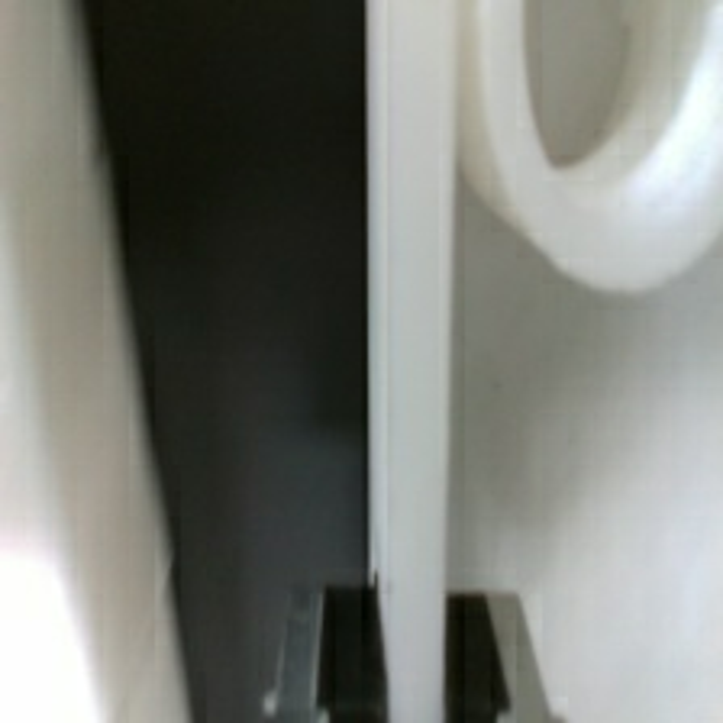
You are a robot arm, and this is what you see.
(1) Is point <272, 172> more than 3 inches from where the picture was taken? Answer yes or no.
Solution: Yes
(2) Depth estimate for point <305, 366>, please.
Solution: 4.6 inches
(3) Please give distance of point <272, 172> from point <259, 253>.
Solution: 0.4 inches
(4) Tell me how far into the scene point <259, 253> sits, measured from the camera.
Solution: 4.5 inches
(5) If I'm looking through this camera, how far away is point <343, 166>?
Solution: 4.3 inches
